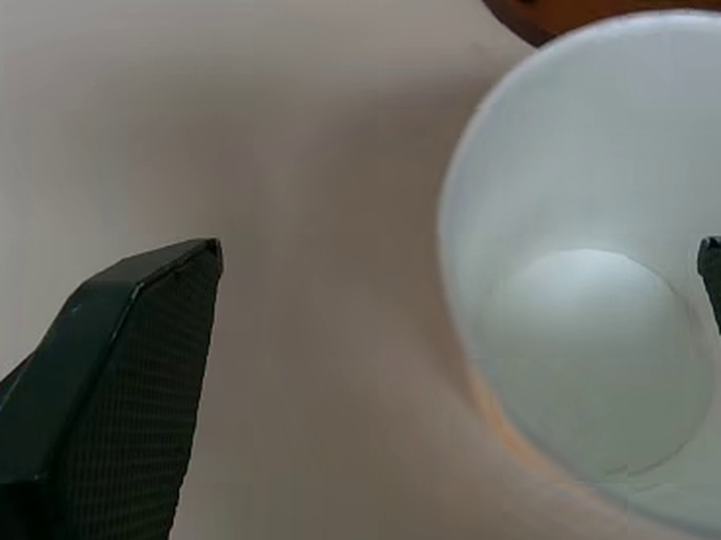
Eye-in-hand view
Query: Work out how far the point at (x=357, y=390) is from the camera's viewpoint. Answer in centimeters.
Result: About 17.4 centimetres.
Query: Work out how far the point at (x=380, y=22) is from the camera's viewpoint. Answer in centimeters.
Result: About 20.7 centimetres.
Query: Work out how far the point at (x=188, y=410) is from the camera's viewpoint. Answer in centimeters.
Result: About 9.1 centimetres.
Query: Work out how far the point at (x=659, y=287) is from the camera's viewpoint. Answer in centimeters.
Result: About 17.7 centimetres.
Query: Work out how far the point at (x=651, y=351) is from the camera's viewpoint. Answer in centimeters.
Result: About 17.3 centimetres.
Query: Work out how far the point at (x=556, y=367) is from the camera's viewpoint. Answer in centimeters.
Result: About 17.4 centimetres.
